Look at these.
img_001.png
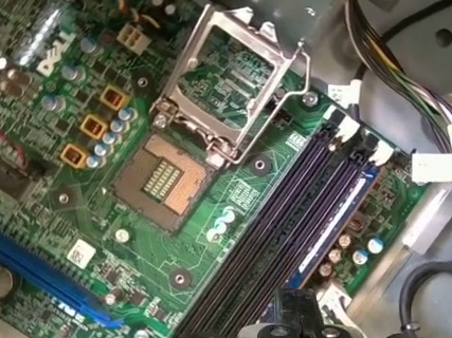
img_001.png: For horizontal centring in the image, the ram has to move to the left.
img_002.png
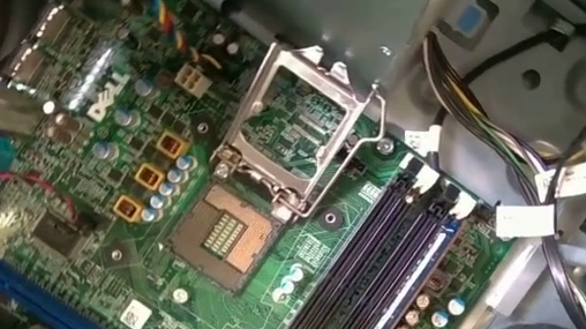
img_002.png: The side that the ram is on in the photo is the right.
